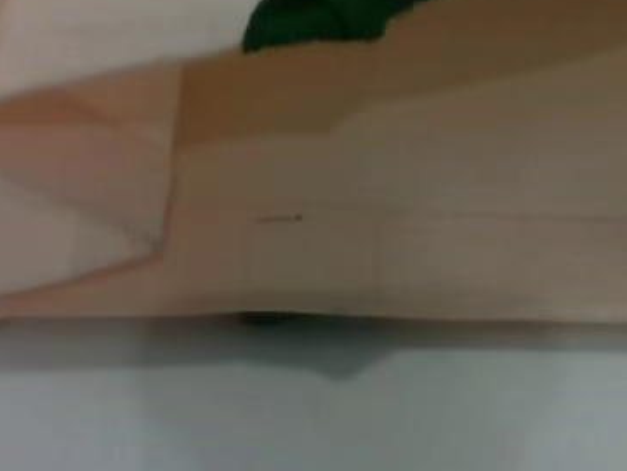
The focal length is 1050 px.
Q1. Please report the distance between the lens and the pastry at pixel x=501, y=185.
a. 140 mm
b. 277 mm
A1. b.

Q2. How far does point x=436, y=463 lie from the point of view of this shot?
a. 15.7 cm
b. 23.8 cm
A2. b.

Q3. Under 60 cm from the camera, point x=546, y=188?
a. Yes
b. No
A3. a.

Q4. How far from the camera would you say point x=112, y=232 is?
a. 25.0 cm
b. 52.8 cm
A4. a.

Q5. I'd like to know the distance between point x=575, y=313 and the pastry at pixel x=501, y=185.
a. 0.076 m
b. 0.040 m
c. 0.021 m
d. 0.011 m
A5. b.

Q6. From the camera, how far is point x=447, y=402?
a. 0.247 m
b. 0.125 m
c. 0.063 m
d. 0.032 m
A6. a.

